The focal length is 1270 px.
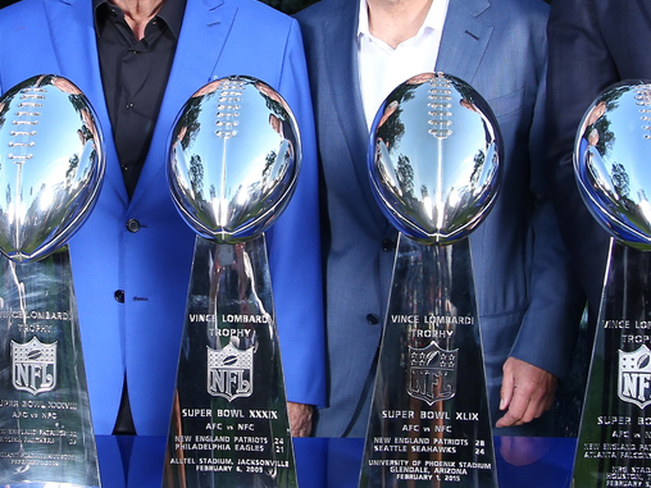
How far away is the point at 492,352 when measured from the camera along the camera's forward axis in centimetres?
250

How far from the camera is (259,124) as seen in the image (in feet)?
5.41

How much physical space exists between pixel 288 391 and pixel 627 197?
79cm

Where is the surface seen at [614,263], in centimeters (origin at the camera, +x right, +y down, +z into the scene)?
(37, 2, 170)

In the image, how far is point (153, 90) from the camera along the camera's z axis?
2.37 meters

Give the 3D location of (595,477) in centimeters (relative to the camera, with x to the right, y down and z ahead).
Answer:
(35, 30, 173)

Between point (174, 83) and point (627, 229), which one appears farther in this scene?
point (174, 83)

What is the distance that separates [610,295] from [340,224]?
0.89 metres

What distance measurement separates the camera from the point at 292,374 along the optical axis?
2.21 metres

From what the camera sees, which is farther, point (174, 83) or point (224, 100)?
point (174, 83)

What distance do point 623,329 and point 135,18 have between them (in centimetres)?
113

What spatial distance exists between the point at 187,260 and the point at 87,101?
64 centimetres

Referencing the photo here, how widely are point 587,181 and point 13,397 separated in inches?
31.7

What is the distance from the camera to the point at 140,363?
228cm

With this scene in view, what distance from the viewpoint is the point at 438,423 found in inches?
67.0

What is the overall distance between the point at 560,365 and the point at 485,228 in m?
0.29

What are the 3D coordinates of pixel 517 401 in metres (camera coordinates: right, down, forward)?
(0.34, 0.28, 2.41)

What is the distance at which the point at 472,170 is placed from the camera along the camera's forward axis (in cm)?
164

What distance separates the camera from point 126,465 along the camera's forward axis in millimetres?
1901

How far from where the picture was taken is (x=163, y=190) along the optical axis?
2.26m
